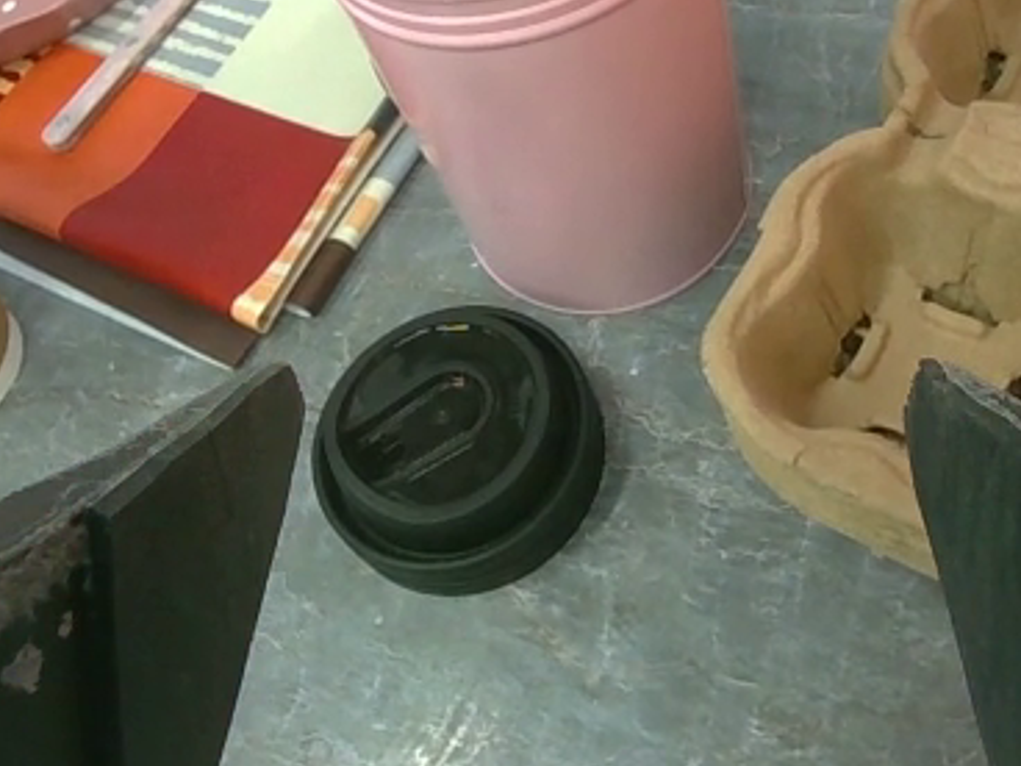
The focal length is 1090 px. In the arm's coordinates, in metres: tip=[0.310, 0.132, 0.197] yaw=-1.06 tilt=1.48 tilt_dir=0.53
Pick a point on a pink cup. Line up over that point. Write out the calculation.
Pink cup: at (561, 84)
Going straight down, the gripper lands at: (720, 693)
Gap right in the picture ≈ -0.022 m
Gap up in the picture ≈ 0.118 m
Picture right, in the arm's axes = (cos(yaw), sin(yaw)) = (cos(-1.06), sin(-1.06)) = (0.489, -0.872)
Picture up, in the arm's axes = (-sin(yaw), cos(yaw)) = (0.872, 0.489)
Move = gap right × picture right + gap up × picture up = -0.022 × (0.489, -0.872) + 0.118 × (0.872, 0.489) = (0.092, 0.077) m
New position = tip + move = (0.310, 0.132) + (0.092, 0.077) = (0.402, 0.209) m
Length of the move = √(0.092² + 0.077²) = 0.120 m
Lined up before the move (within 0.02 m)? 0.120 ≥ 0.02, so no
